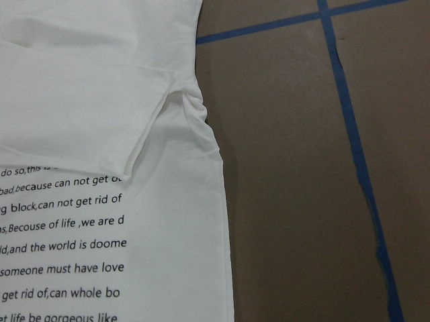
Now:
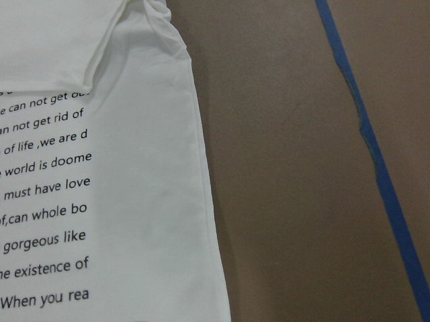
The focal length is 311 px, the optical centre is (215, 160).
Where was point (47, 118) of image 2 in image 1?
[88, 198]
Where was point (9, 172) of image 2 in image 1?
[52, 247]
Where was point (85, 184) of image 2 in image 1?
[119, 269]
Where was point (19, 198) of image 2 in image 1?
[60, 274]
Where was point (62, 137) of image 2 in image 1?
[101, 219]
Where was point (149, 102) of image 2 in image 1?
[181, 196]
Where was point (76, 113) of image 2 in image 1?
[115, 198]
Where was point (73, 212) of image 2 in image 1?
[107, 295]
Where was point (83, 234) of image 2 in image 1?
[115, 318]
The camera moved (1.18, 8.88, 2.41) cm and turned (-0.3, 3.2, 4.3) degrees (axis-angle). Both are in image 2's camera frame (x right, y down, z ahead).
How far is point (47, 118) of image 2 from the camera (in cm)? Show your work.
In image 1: (88, 198)
Lens distortion: small
Without the rotation = (88, 198) rotated by (0.3, -3.2, -4.3) degrees = (71, 208)
Disparity in y = 208 - 118 = 90 px
Pixels from centre = 208 - 160 = 48 px
Depth = (focal length * move down - pixels from centre * move ahead) / disparity = (311 * 8.88 - 48 * 2.41) / 90 = (2761.68 - 115.68) / 90 = 2646 / 90 = 29.4 cm
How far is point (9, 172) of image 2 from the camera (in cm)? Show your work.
In image 1: (52, 247)
Lens distortion: small
Without the rotation = (52, 247) rotated by (0.3, -3.2, -4.3) degrees = (37, 261)
Disparity in y = 261 - 172 = 89 px
Pixels from centre = 261 - 160 = 101 px
Depth = (focal length * move down - pixels from centre * move ahead) / disparity = (311 * 8.88 - 101 * 2.41) / 89 = (2761.68 - 243.41) / 89 = 2518.27 / 89 = 28.3 cm
